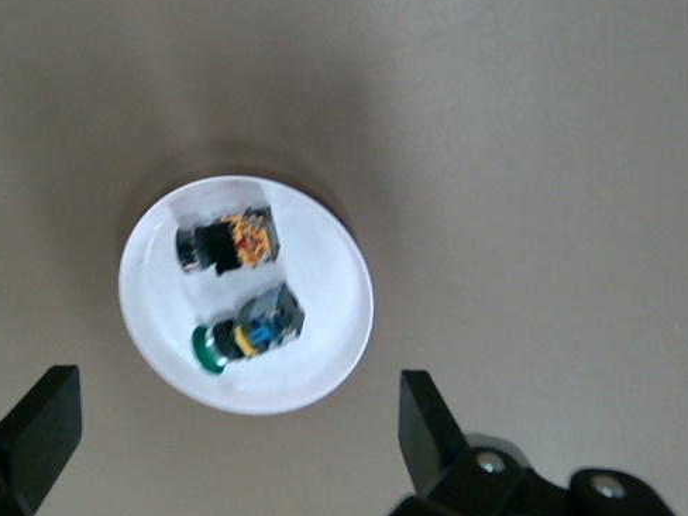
which way to nudge the arm for the orange switch at (230,244), left or right
1: left 2: right
1

In the direction the gripper is pointing, how far off is the blue switch at (247,330)?
1: 2 inches 2: 8 inches 3: 4 inches 4: 1 inch
2

Along the gripper's pointing direction, would the orange switch at (230,244) lie beyond a 20 inches advance?
1: Yes 2: No
2

